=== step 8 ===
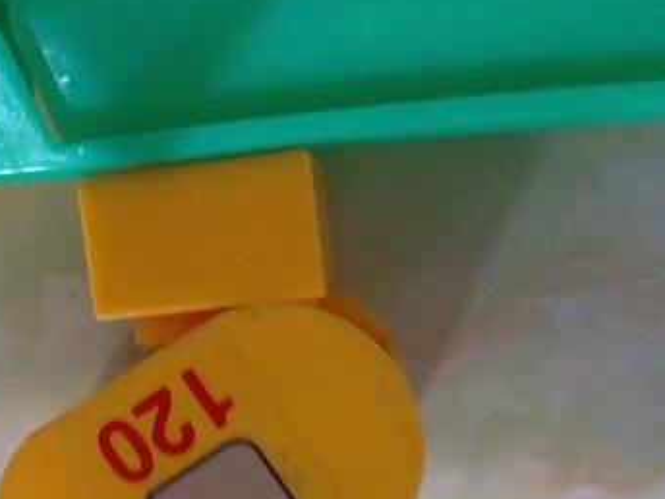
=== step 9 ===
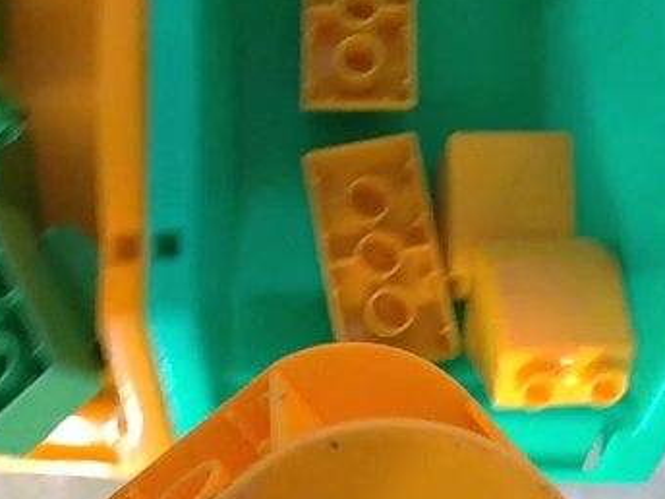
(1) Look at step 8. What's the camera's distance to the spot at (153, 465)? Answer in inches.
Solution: about 3.9 in
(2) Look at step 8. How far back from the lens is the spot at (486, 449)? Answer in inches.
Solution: about 5.1 in
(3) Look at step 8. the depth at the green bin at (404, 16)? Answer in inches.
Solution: about 3.4 in
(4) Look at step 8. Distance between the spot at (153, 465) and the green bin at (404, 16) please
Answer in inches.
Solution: about 2.6 in
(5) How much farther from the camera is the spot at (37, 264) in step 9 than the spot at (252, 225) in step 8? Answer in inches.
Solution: 3.7 in
